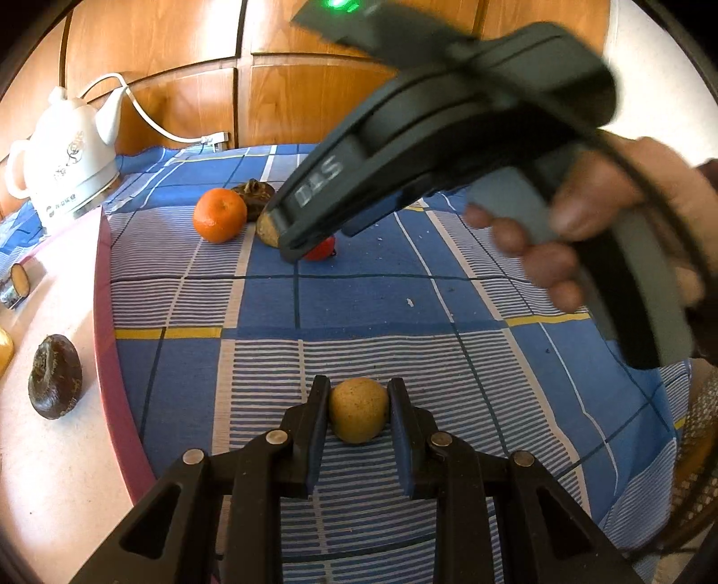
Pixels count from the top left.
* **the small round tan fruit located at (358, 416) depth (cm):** 10.0
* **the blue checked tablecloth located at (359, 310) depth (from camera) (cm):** 16.3
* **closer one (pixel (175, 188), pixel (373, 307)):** pixel (373, 307)
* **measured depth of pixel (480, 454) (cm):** 7.1
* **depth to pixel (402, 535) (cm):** 8.1
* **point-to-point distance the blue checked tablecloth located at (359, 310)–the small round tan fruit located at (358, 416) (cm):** 7.5
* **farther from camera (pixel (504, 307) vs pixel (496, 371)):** pixel (504, 307)
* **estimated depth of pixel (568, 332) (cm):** 17.9
